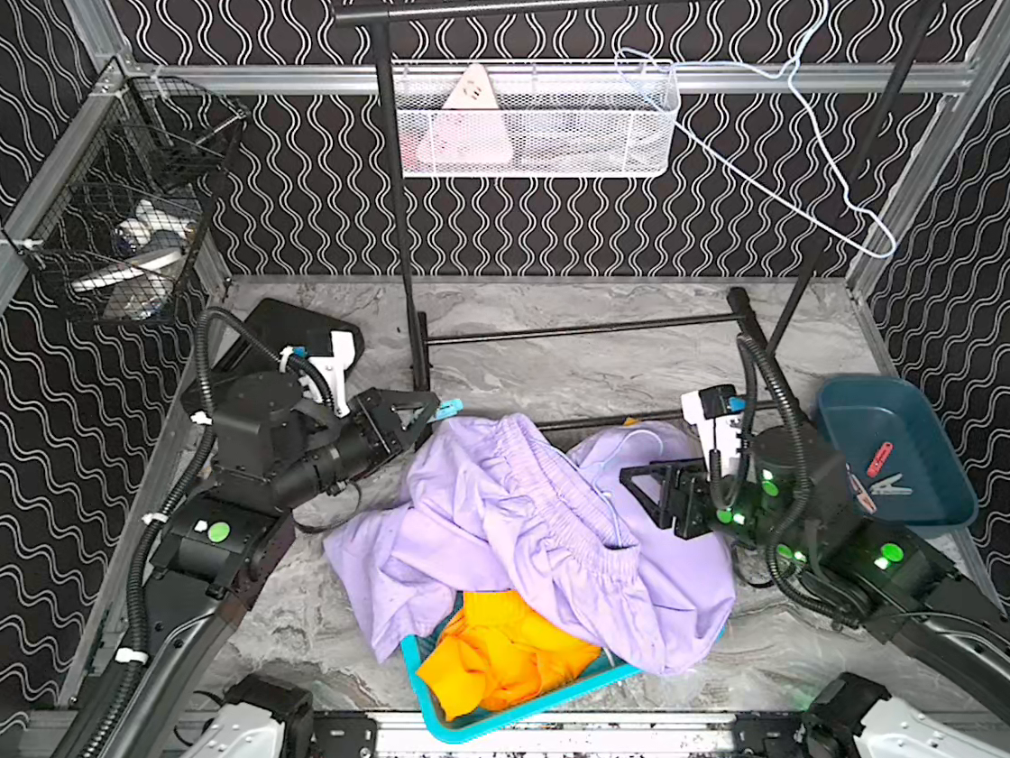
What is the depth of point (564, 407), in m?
1.065
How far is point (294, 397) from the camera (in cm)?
53.3
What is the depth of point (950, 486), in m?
0.930
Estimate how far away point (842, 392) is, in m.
1.000
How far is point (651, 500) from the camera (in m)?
0.689
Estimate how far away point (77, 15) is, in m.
0.868
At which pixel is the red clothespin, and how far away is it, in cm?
(884, 451), 97.7 cm
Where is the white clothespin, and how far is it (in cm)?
(887, 486), 95.9 cm
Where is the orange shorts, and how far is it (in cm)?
(496, 651), 78.5 cm
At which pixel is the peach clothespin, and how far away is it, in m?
(863, 497), 0.943 m
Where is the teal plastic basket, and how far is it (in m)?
(607, 678), 0.730 m
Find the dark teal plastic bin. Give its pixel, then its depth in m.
(860, 416), 1.054 m
